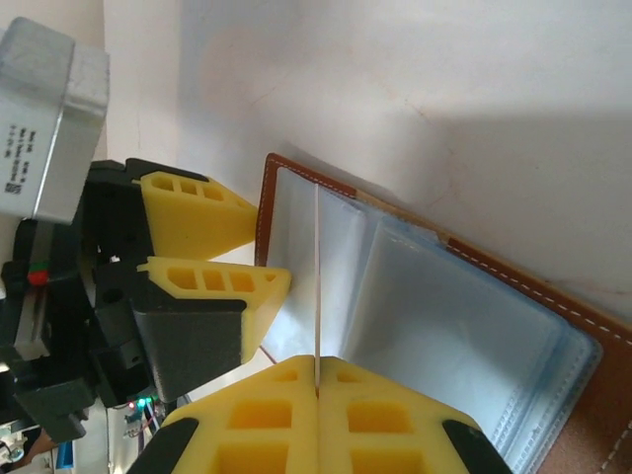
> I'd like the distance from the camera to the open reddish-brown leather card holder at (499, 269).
approximately 104 millimetres
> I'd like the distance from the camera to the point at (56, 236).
approximately 135 millimetres
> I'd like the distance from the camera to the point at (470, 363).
approximately 110 millimetres
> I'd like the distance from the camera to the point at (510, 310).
approximately 99 millimetres
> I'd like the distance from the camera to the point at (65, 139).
approximately 103 millimetres
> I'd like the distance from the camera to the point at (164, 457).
approximately 54 millimetres
